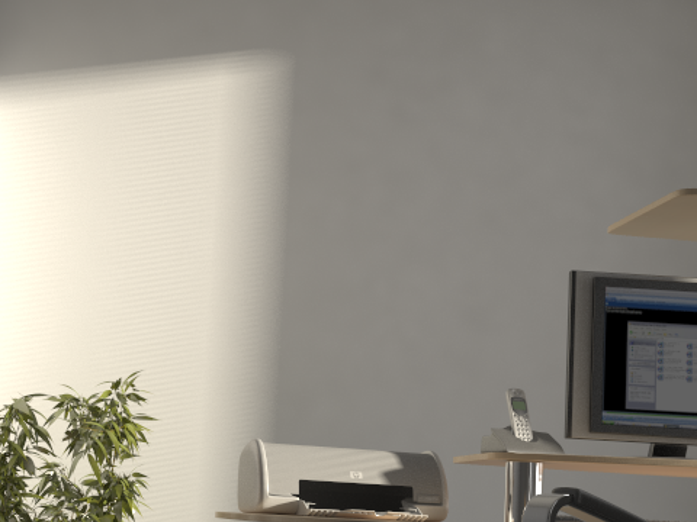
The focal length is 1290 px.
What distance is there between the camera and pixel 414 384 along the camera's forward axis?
14.5ft

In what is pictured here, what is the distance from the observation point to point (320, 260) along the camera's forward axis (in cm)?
445

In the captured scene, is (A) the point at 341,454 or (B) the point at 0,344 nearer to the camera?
(A) the point at 341,454

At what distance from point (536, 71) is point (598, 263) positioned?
2.37ft

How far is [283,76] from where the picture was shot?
14.9 feet

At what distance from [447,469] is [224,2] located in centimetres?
179

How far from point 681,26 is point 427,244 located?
4.15 feet

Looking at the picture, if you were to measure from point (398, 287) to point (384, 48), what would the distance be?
0.85 meters

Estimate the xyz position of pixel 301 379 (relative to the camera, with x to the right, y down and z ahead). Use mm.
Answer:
(-160, 402, 4362)

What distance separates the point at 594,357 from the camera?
9.41 ft

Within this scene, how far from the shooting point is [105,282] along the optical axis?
4.29 metres

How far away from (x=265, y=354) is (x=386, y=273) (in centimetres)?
51

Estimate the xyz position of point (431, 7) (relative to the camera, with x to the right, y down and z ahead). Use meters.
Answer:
(0.29, -0.89, 4.70)

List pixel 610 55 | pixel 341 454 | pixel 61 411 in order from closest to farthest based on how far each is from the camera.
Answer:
pixel 341 454
pixel 61 411
pixel 610 55

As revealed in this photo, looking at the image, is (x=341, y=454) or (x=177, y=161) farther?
(x=177, y=161)

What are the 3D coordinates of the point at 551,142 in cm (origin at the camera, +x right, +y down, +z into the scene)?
(72, -42, 469)

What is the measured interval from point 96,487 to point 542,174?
196 cm

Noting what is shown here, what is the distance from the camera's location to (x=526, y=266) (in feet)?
15.0

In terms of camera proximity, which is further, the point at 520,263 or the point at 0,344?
the point at 520,263

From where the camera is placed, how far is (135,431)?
3.96 meters

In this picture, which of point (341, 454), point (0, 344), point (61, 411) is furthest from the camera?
point (0, 344)

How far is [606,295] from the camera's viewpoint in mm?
2901

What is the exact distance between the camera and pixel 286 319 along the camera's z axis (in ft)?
14.4
